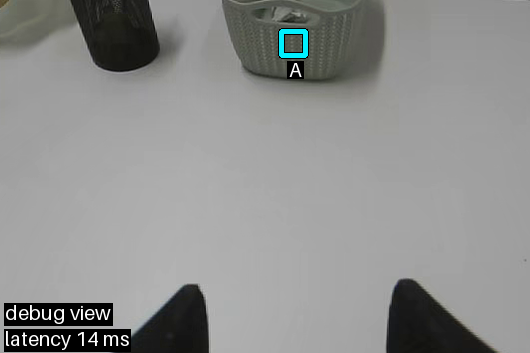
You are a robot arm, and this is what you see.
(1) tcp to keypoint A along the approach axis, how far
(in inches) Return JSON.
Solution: {"result_in": 17}
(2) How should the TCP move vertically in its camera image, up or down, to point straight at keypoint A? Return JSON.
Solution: {"result": "up"}
